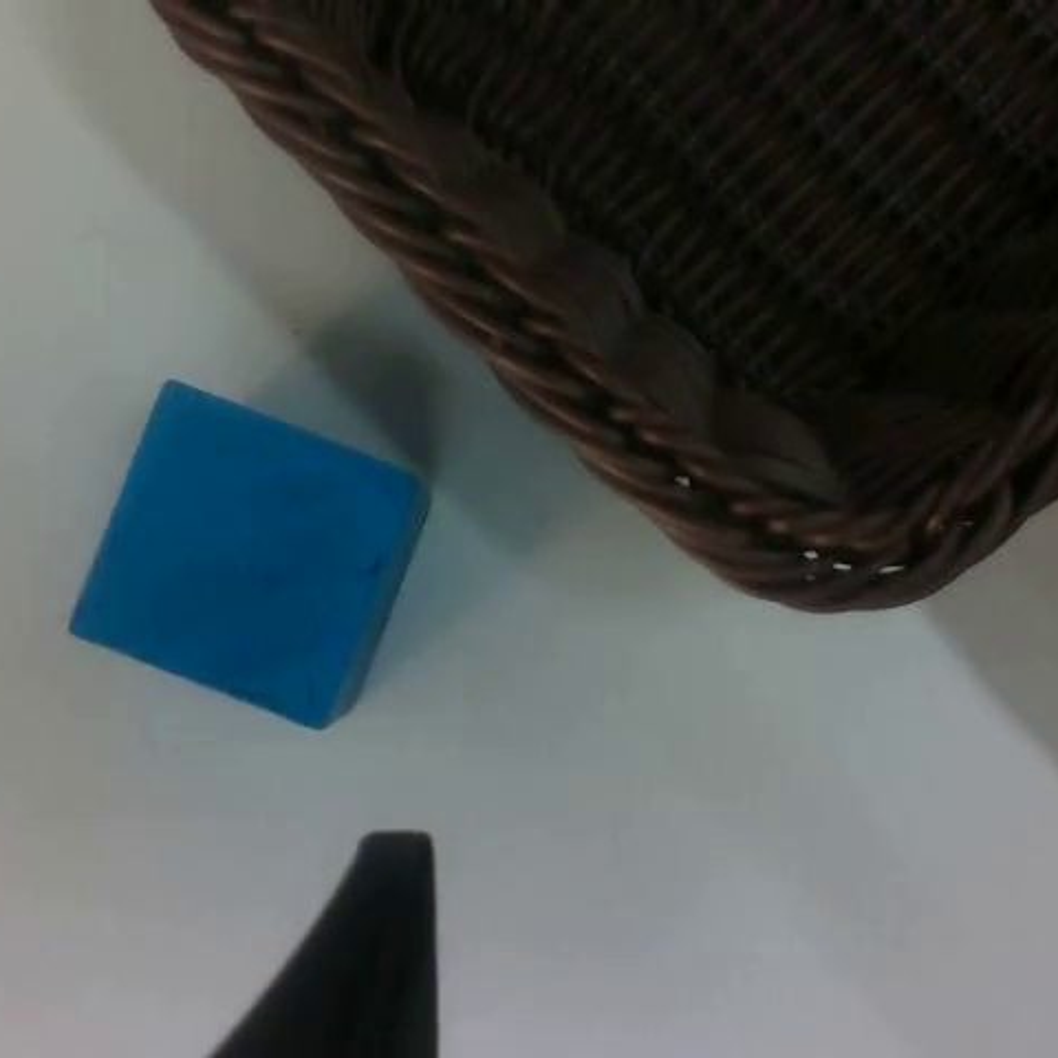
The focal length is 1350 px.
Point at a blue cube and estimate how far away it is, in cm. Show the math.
Position in the image: (250, 552)
Edges: (205, 683), (303, 428)
Apparent size = √((303 − 205)² + (683 − 428)²) = 273 px
True size ≈ 4.8 cm
Distance from the camera = focal length × true size ÷ apparent size = 1350 × 4.8 ÷ 273 = 23.7 cm
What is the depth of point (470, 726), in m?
0.282
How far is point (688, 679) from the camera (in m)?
0.281
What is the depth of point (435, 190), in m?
0.219
